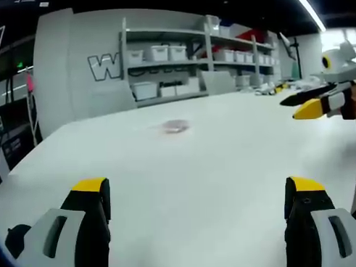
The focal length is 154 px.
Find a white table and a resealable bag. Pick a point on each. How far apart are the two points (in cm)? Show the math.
White table: at (201, 171), depth: about 21.1 cm
Resealable bag: at (175, 127), depth: about 44.9 cm
Difference across the image: about 8.8 cm
Depth difference = 44.9 - 21.1 = 23.8 cm
Total distance = sqrt(difference across the image^2 + depth difference^2) = sqrt(8.8^2 + 23.8^2) = 25.4 cm
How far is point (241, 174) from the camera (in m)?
0.193
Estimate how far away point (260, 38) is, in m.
3.021
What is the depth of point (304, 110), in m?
0.177
